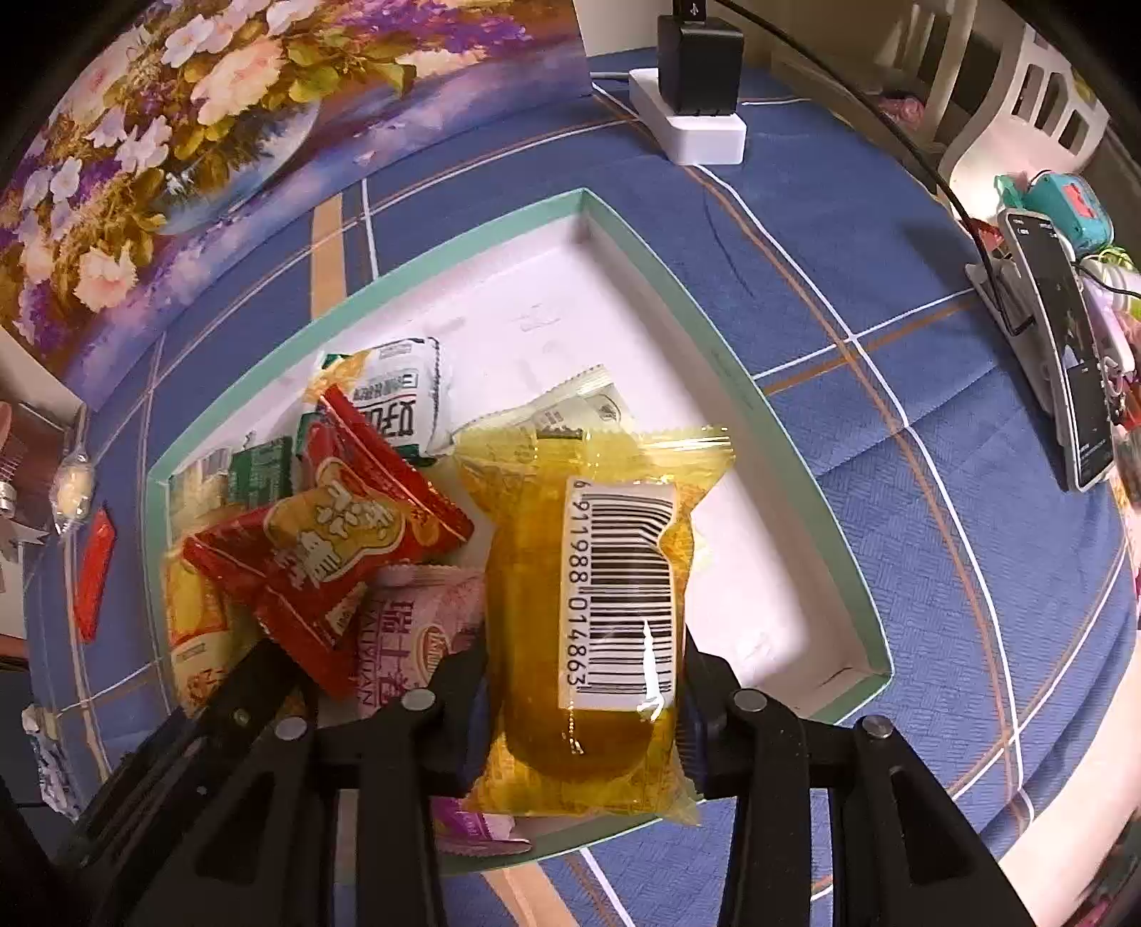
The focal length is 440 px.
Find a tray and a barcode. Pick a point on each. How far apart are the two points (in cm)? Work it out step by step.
Tray: pixel (548, 291), depth ~ 18.4 cm
Barcode: pixel (615, 622), depth ~ 8.4 cm
Gap in the image plane ~ 12.2 cm
Depth gap = 18.4 - 8.4 = 10.0 cm
Total distance = sqrt(gap in the image plane**2 + depth gap**2) = sqrt(12.2**2 + 10.0**2) = 15.8 cm
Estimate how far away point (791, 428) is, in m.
0.159
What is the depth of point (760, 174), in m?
0.196
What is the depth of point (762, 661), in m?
0.140
